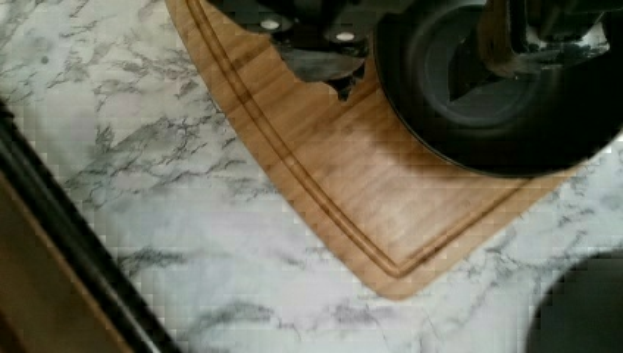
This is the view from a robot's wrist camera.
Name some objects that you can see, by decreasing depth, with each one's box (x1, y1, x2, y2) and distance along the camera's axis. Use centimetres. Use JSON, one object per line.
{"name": "wooden cutting board", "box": [168, 0, 570, 299], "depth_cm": 33.2}
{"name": "dark round object", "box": [375, 0, 623, 178], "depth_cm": 31.5}
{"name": "dark round object", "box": [526, 252, 623, 353], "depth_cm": 31.1}

